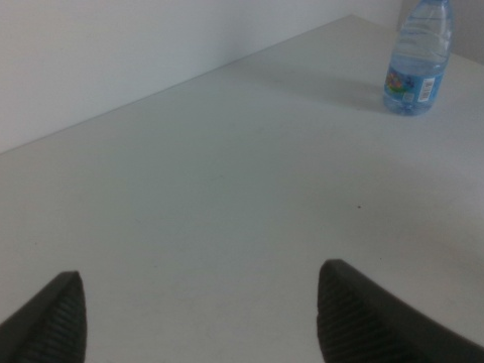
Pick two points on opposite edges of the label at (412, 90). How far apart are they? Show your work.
Physical span ≈ 3.3 cm
Opposite edges: (411, 102), (414, 76)
Apparent span = sqrt((414 - 411)^2 + (102 - 76)^2) = 26 px
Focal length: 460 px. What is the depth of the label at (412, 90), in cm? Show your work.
Depth = focal length * physical span / apparent span = 460 * 3.3 / 26 = 58.4 cm
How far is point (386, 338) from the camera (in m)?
0.083
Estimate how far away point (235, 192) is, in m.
0.519
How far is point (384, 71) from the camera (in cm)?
68.3
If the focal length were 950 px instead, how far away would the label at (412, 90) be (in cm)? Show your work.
Depth = focal length * physical span / apparent span = 950 * 3.3 / 26 = 120.6 cm
